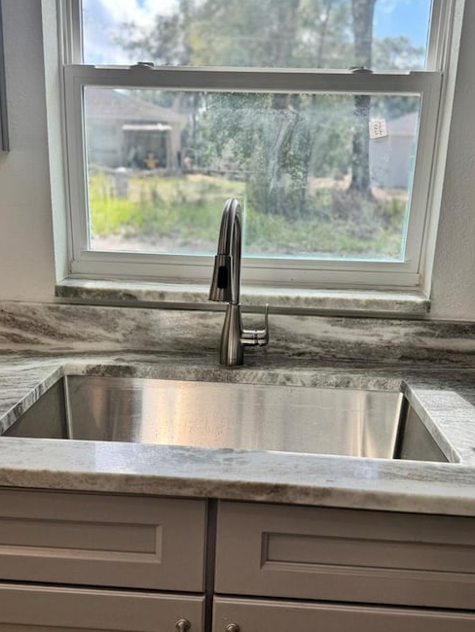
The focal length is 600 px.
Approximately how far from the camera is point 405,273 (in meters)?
1.58

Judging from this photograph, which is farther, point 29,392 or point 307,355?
point 307,355

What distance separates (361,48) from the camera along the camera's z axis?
4.86ft

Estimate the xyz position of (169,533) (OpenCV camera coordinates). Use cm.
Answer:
(-11, 34, 93)

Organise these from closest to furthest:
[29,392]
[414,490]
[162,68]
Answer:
1. [414,490]
2. [29,392]
3. [162,68]

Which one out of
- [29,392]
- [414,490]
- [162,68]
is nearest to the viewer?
[414,490]

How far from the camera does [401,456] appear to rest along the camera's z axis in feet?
4.32

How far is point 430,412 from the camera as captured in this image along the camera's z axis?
1180 mm

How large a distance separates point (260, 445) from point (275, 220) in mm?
584

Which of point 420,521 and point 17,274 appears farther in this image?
point 17,274

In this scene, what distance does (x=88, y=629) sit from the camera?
0.97m

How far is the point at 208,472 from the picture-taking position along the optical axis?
2.94 feet

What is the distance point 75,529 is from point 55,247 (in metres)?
0.79

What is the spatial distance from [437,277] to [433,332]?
134 mm

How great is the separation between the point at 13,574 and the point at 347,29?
1.38 meters

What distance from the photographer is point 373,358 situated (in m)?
1.51

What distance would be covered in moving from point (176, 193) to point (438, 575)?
108cm

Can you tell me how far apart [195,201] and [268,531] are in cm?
93

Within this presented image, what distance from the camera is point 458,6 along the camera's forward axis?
4.53 feet

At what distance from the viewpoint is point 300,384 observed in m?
1.39

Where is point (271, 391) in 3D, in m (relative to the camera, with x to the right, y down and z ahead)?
(0.08, 0.18, 1.39)

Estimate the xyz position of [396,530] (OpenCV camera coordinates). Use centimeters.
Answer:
(24, 33, 90)

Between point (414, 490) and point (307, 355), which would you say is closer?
point (414, 490)
